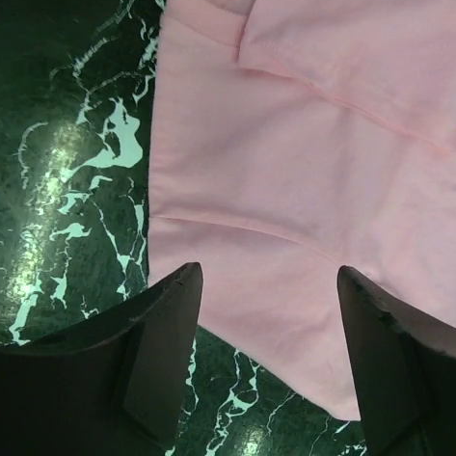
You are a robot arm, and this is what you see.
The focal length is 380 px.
Compared with the jaws, is the pink cloth at 391,135 on the left or the right?

right

Teleop check — nudging the hand 0.3 m forward, would it still be short of the pink cloth at 391,135? True or false?

false

